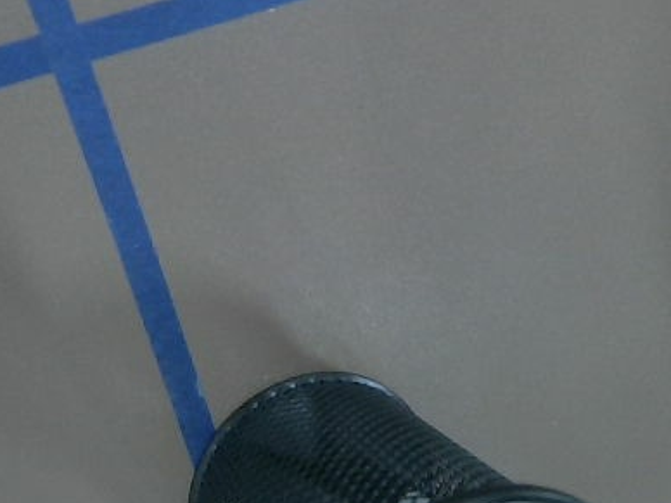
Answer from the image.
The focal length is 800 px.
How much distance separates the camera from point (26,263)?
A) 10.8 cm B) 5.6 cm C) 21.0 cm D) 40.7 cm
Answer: C
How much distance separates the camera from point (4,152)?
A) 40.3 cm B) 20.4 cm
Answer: B
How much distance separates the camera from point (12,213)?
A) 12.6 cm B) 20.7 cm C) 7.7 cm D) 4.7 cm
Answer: B
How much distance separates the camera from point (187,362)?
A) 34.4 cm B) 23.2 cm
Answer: B
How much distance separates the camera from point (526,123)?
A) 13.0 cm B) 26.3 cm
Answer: B
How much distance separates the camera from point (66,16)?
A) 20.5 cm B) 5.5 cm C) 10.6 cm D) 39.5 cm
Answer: A
